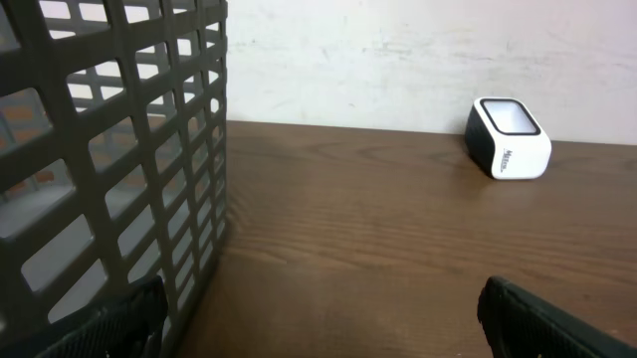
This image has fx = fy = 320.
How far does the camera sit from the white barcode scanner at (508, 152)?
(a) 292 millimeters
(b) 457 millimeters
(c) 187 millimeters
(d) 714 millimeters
b
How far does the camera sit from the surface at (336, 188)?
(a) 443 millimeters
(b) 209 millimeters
a
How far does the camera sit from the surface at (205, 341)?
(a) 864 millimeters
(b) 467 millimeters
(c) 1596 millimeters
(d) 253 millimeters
d
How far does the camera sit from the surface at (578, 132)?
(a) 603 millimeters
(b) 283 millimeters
a
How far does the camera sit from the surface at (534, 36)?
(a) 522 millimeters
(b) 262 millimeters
a
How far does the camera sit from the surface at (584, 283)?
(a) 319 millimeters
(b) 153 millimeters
a
